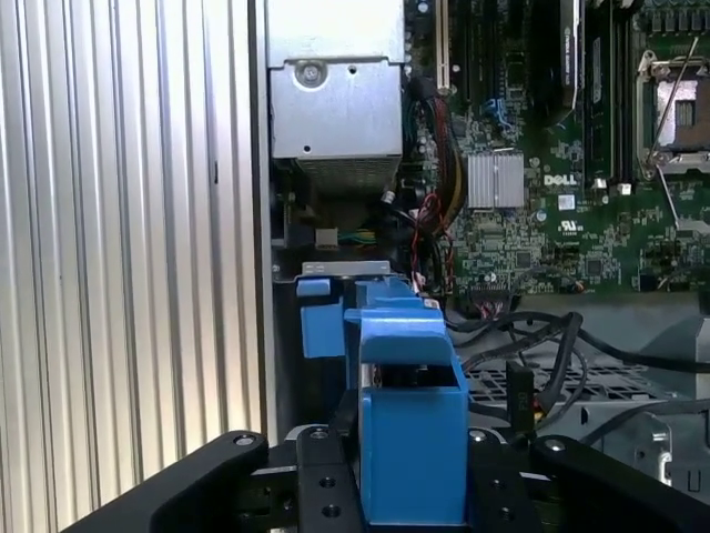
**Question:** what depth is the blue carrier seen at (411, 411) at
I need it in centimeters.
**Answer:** The depth is 9.8 cm.

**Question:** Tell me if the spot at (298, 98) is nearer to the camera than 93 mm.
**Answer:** no

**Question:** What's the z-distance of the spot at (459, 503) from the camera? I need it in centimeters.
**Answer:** Depth: 9.6 cm.

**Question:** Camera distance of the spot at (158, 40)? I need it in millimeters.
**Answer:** The camera is 364 mm from the spot at (158, 40).

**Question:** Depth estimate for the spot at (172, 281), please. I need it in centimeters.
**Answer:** That's 36.7 cm.

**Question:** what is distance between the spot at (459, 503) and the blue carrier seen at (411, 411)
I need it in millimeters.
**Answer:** Best guess: 22 mm.

